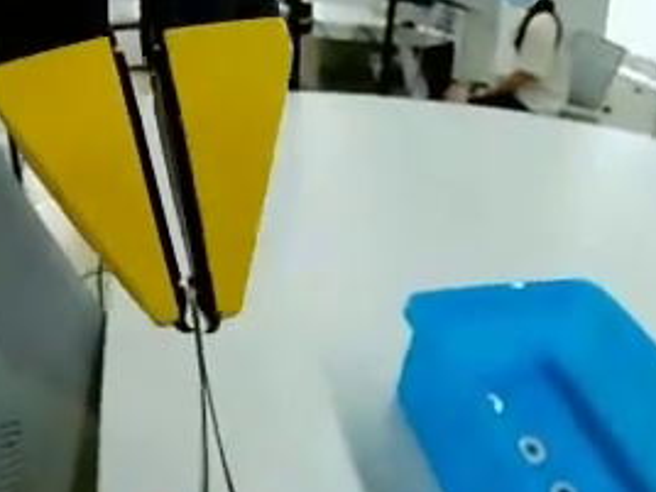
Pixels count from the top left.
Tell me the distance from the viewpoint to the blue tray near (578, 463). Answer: I'd say 20.9 cm.
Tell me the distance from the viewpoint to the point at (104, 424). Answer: I'd say 19.5 cm.
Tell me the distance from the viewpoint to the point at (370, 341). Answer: I'd say 27.2 cm.
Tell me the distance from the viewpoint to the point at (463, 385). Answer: I'd say 18.1 cm.
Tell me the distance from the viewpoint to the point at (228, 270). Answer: I'd say 7.3 cm.
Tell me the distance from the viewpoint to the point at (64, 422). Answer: I'd say 20.0 cm.
